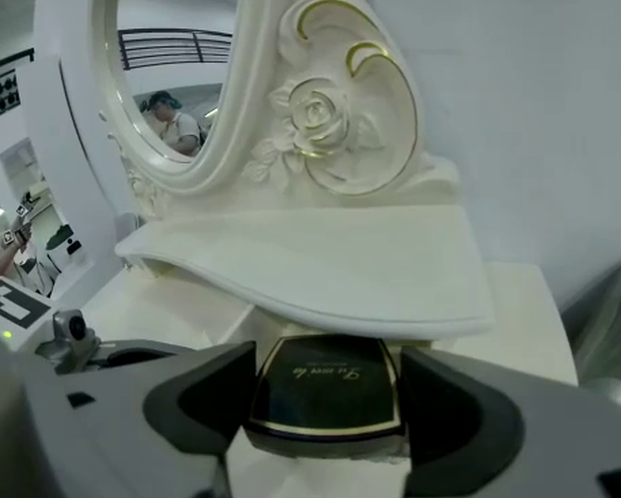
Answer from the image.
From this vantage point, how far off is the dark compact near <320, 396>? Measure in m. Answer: Its depth is about 0.091 metres.
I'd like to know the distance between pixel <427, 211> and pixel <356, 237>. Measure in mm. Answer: Approximately 75 millimetres.
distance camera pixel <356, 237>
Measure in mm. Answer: Its depth is about 171 millimetres.
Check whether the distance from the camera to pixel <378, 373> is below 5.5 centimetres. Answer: no
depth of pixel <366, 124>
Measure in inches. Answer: It's about 6.2 inches away.
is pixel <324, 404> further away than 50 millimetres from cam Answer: yes
